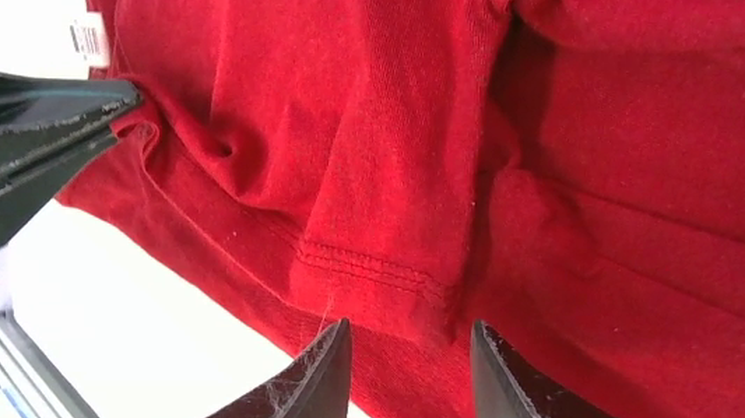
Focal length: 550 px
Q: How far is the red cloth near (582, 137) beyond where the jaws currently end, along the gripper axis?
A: 3.5 centimeters.
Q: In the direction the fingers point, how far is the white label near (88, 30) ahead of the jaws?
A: 18.6 centimeters.
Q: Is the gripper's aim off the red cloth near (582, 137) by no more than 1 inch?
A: No.
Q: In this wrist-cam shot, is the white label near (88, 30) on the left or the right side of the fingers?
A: Left.
